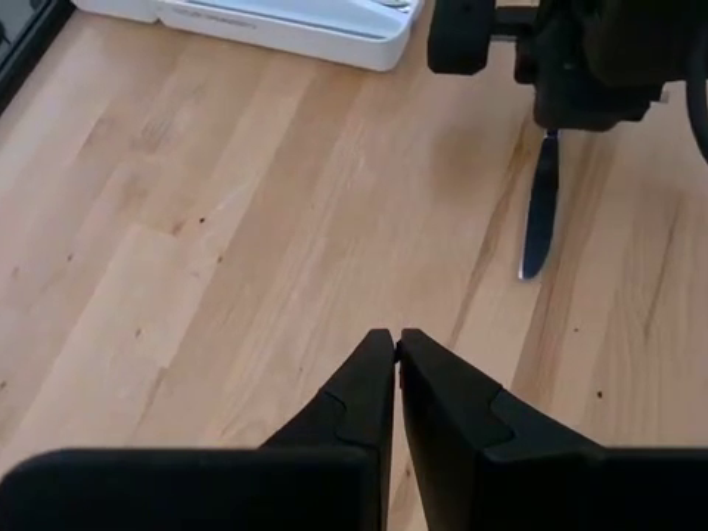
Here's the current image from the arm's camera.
Q: Depth reading at point [624, 339]?
A: 12.5 in
B: 1.7 in
C: 6.4 in
D: 3.3 in
A: A: 12.5 in
Q: Taking 4 in as the threshold, is point [472, 418] beyond it from the camera?
A: Yes
B: No
A: B: No
Q: For this image, determine the depth of point [493, 304].
A: 13.3 in
B: 21.6 in
A: A: 13.3 in
Q: Tell me the depth offset from point [360, 438] to point [394, 89].
A: 21.2 in
B: 9.2 in
C: 32.1 in
D: 14.0 in
A: D: 14.0 in
